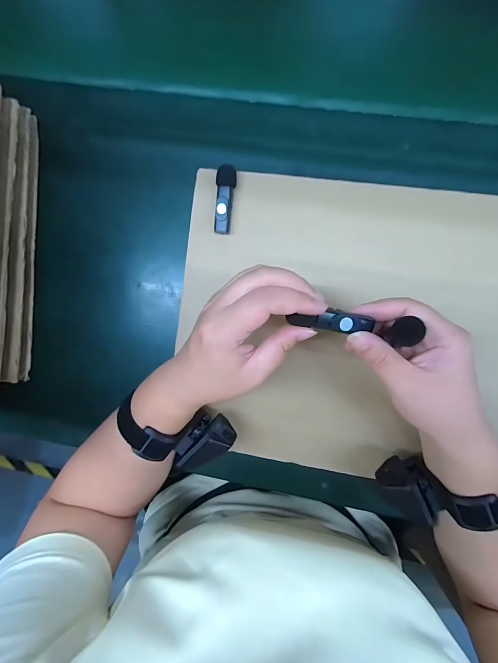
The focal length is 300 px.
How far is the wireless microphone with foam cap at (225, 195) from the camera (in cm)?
30.2
